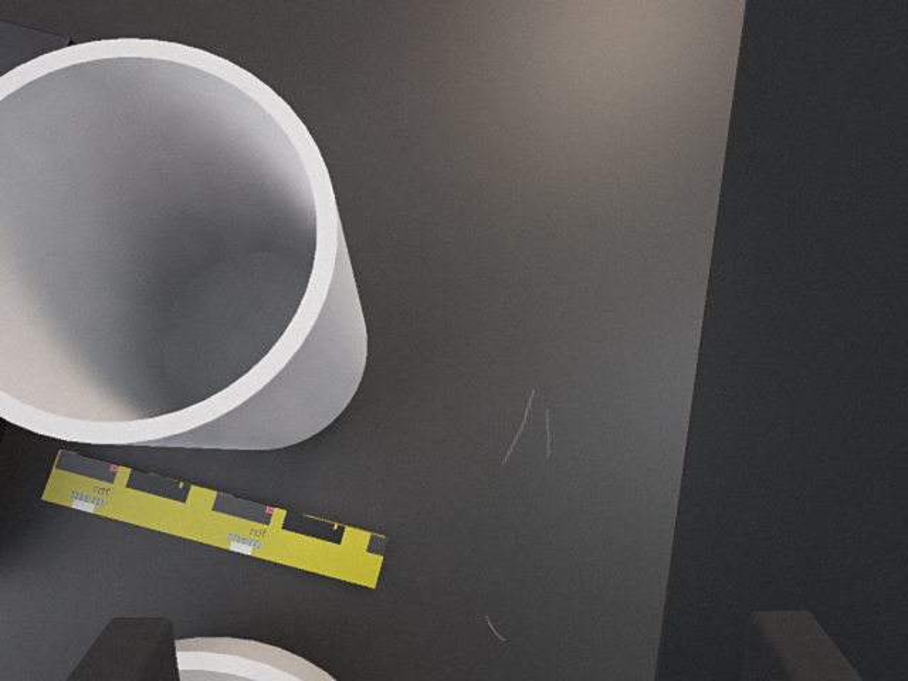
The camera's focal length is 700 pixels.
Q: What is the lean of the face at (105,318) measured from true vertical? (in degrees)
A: 0
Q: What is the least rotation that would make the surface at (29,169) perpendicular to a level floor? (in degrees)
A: 0
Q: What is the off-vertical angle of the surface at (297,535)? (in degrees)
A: 90
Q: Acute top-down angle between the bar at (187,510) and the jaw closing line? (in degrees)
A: 16
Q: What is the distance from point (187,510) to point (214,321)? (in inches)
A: 2.6
